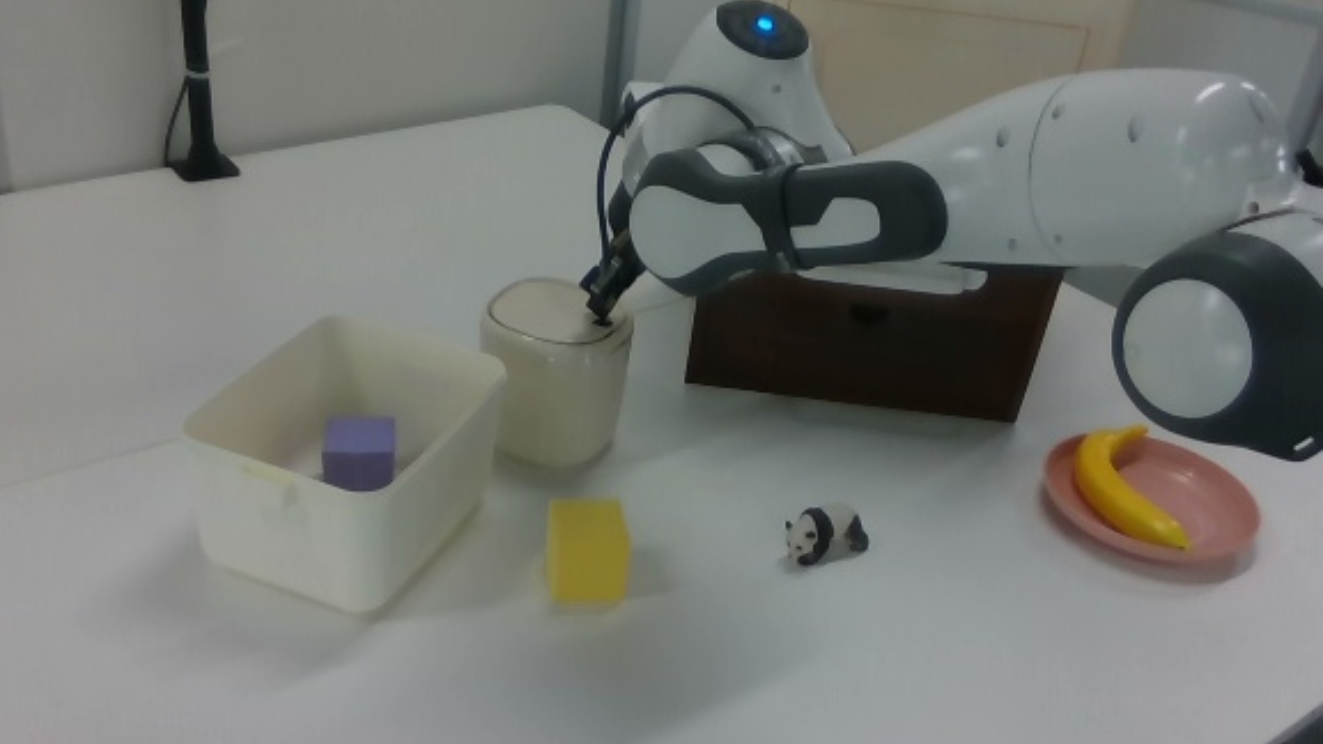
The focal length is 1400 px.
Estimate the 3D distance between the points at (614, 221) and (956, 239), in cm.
38.4
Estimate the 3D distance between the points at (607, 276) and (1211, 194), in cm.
54.9
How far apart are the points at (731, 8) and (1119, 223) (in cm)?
35.7
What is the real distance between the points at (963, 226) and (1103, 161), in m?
0.094
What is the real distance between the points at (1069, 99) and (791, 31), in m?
0.267
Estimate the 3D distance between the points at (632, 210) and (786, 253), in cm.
13.0
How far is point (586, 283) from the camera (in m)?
1.173
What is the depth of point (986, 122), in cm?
80.6
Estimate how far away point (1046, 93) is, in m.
0.791
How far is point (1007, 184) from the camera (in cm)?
79.3
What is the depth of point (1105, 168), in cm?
74.3
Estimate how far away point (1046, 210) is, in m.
0.779
